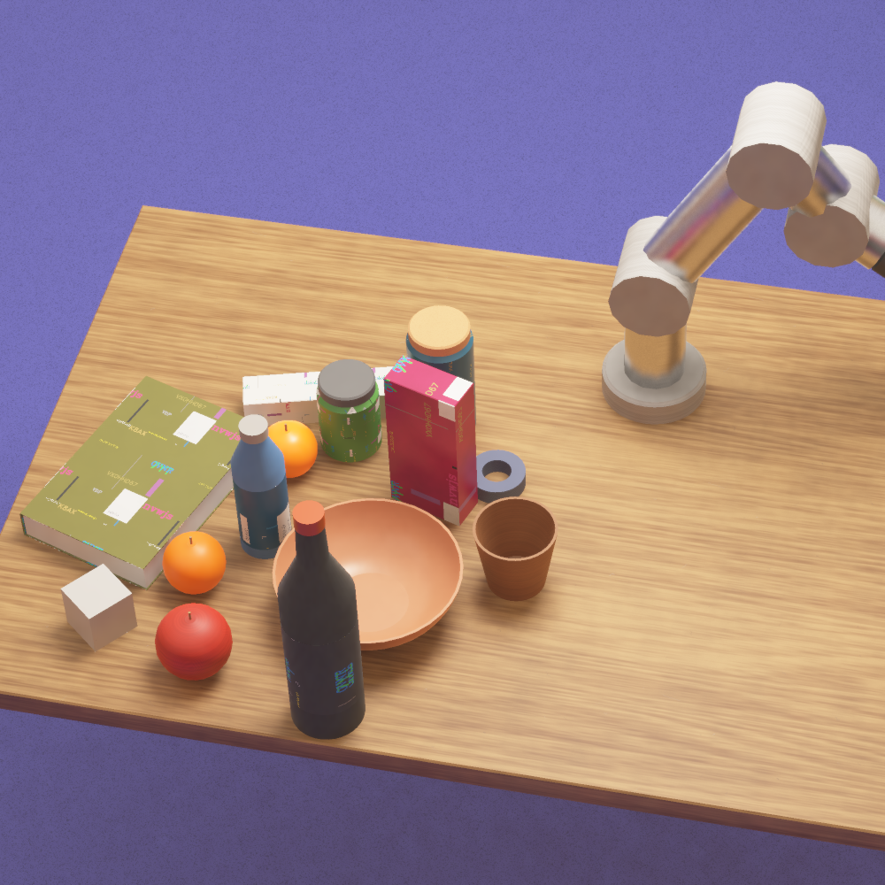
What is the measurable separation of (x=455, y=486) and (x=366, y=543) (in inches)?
4.42

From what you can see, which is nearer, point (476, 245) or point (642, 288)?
point (642, 288)

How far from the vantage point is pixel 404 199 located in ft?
14.209

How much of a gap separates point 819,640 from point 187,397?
75.0 cm

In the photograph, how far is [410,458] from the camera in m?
3.040

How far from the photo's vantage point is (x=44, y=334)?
13.636 ft

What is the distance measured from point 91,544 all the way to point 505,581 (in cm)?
44.1

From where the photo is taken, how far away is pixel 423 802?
11.700 ft

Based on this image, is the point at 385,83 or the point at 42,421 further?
the point at 385,83

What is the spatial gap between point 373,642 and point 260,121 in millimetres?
1732

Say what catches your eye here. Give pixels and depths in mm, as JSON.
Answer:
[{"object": "book", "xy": [138, 482], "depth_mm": 3086}, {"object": "box", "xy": [431, 440], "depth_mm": 2998}]

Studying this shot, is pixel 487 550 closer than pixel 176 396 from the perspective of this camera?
Yes

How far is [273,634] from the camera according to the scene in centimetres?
298.1

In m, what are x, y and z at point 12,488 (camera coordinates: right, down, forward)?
(-0.592, 0.063, 3.952)

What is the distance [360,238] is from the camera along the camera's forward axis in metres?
3.391

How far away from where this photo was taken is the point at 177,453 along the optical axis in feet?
10.217

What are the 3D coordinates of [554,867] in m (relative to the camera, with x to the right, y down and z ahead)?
(0.136, 0.518, 3.493)

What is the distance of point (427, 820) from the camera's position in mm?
3547
